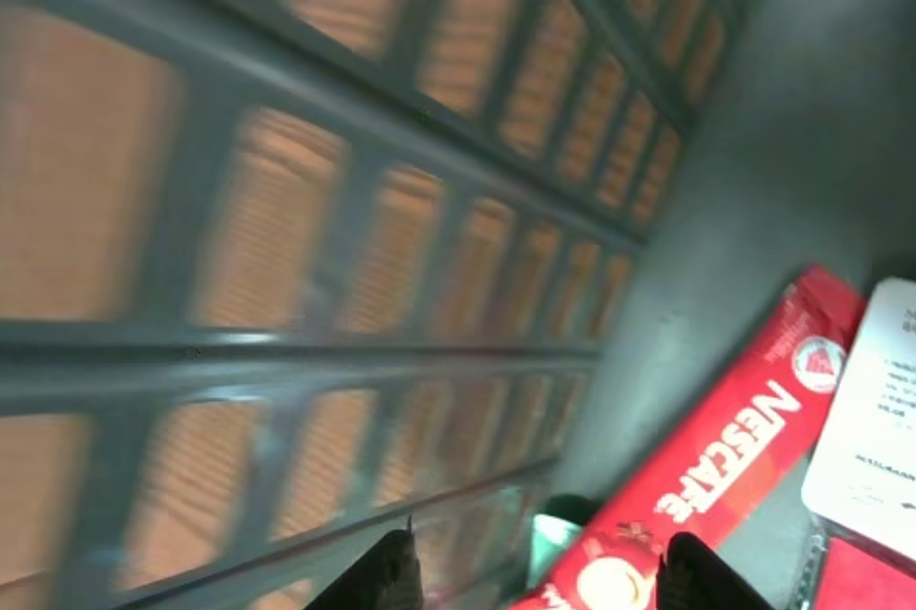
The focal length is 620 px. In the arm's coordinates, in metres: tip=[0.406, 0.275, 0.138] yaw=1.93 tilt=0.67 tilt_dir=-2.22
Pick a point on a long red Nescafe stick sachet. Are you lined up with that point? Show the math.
Long red Nescafe stick sachet: pixel (698, 469)
Going straight down, the gripper lands at: (669, 480)
Gap right in the picture ≈ 0.009 m
Gap up in the picture ≈ 0.004 m
Picture right, in the arm's axes = (cos(yaw), sin(yaw)) = (cos(1.93), sin(1.93)) = (-0.352, 0.936)
Picture up, in the arm's axes = (-sin(yaw), cos(yaw)) = (-0.936, -0.352)
Move = gap right · picture right + gap up · picture up = 0.009 · (-0.352, 0.936) + 0.004 · (-0.936, -0.352) = (-0.007, 0.007) m
New position = tip + move = (0.406, 0.275) + (-0.007, 0.007) = (0.399, 0.282) m
Distance to move = √((-0.007)² + 0.007²) = 0.010 m
Lined up (within 0.02 m)? 0.010 < 0.02, so yes
